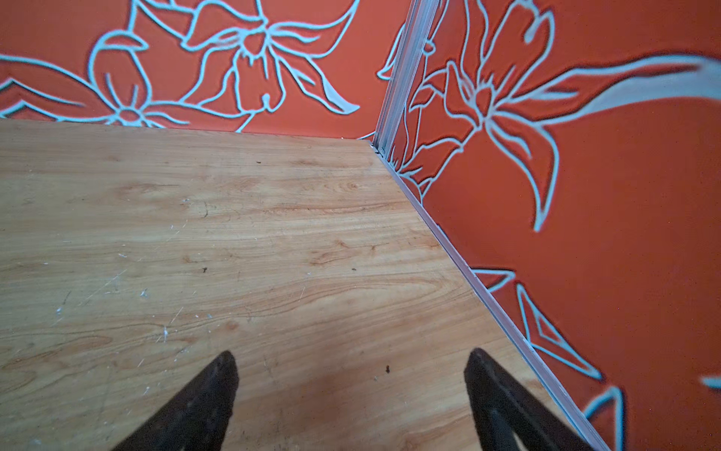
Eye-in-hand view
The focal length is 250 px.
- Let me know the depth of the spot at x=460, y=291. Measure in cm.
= 29.4
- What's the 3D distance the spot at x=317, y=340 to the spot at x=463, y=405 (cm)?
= 13.1
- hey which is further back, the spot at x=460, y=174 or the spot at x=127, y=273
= spot at x=460, y=174
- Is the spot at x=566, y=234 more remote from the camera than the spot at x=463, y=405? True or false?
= True
